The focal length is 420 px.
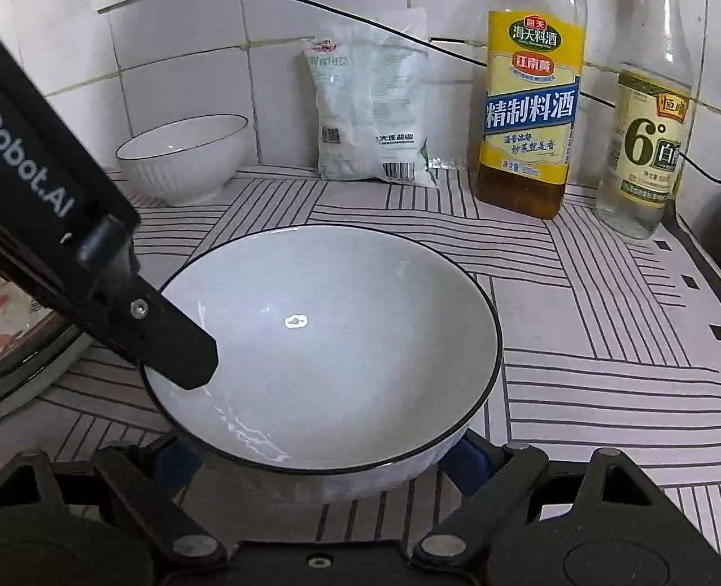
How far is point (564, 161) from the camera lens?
295 millimetres

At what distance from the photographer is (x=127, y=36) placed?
332 millimetres

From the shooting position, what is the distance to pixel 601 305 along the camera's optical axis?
24.0cm

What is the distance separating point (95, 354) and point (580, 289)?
30.4cm

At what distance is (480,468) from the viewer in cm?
9.9

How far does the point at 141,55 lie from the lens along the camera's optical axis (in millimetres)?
348

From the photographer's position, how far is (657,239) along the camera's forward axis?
317 mm

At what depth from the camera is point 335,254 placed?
179 mm

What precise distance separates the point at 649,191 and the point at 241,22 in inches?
15.48

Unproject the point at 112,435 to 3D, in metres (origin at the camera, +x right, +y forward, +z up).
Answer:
(-0.116, 0.163, -0.066)

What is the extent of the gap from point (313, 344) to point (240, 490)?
67mm

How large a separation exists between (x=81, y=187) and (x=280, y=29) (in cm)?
34.8

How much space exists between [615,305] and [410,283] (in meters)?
0.166

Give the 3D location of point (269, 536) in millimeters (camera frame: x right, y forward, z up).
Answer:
(-33, 134, -90)

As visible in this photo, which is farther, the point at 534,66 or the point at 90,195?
the point at 534,66

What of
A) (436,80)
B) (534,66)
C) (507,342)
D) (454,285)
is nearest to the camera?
(454,285)

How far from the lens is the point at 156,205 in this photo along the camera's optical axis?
0.357m

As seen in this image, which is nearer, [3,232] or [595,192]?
[3,232]

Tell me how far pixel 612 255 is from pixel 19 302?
432 millimetres

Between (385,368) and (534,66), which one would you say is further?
(534,66)

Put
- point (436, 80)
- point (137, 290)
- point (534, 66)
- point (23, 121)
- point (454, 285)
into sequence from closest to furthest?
point (23, 121), point (137, 290), point (454, 285), point (534, 66), point (436, 80)

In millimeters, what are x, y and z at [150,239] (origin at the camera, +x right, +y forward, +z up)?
(-169, 307, 47)

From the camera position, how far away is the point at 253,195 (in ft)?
1.157
